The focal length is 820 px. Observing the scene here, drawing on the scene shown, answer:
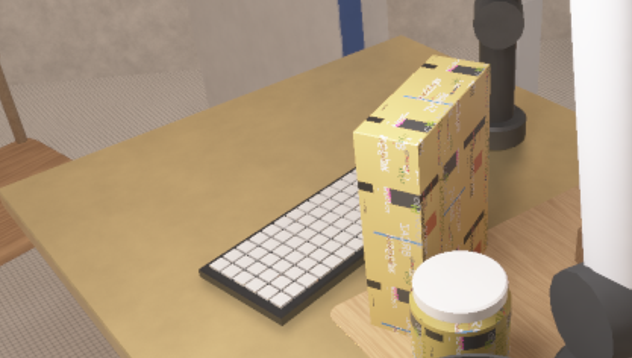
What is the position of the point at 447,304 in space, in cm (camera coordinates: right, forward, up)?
(10.6, 64.9, -10.1)

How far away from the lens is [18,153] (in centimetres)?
207.9

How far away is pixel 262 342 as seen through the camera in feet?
2.649

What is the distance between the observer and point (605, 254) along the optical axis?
587mm

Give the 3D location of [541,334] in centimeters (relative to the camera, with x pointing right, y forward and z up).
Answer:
(21.8, 76.9, -15.0)

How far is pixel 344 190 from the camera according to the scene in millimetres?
988

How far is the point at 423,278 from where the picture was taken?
679 millimetres

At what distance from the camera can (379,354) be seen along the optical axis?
0.773 meters

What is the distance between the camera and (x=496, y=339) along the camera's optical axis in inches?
26.06

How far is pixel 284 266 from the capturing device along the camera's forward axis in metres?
0.877

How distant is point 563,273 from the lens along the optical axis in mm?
621
